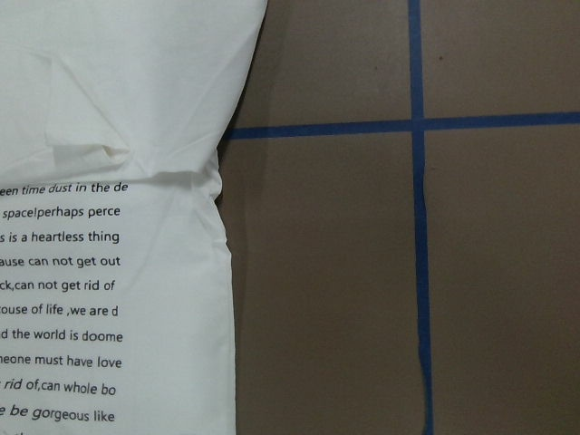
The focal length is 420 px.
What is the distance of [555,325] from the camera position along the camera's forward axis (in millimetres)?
328

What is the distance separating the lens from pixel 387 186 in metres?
0.351

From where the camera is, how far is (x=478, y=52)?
35.0 cm

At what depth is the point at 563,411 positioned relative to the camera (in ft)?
1.061

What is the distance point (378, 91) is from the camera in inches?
14.09

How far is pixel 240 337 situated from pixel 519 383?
0.742 feet

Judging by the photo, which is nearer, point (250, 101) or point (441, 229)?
point (441, 229)

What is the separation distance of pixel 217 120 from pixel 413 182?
17.1cm

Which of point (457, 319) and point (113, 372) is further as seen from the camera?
point (113, 372)

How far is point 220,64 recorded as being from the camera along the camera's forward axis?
36.4cm

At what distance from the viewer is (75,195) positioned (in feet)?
1.245

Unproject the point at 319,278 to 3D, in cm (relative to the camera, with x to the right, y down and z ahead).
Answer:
(2.4, 5.3, 35.3)

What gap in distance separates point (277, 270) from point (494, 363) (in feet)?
0.617

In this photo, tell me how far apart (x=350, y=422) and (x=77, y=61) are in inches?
15.90

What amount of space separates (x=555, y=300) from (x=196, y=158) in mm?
308

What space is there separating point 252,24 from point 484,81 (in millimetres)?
203

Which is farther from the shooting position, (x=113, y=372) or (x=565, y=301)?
(x=113, y=372)

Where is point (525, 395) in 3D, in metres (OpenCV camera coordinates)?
(0.184, 0.141, 0.327)

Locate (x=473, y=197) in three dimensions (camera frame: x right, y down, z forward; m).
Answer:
(0.149, -0.016, 0.343)

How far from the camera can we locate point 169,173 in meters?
0.364

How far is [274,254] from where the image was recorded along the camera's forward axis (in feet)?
1.176
